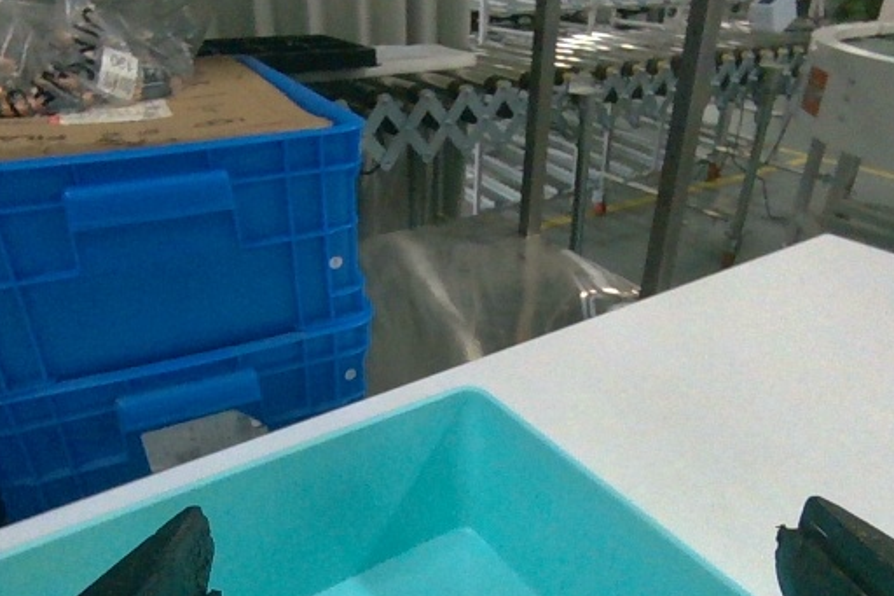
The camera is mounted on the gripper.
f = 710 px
How far does the blue box near (638, 523) lie from the point of view of this shot?
The depth is 0.313 m.
Lateral offset direction of the blue box near (638, 523) relative to the TCP: left or right?
It's right for the blue box near (638, 523).
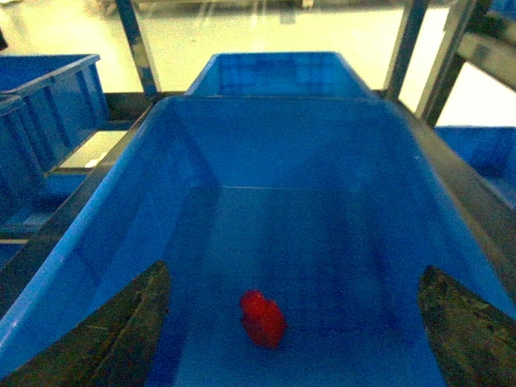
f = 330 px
How far does the red block near (264, 318) lie from the point of view of this shot?
The depth is 0.317 m.
Lateral offset direction of the blue box near (121, 210) relative to the TCP: left or right?
It's left for the blue box near (121, 210).
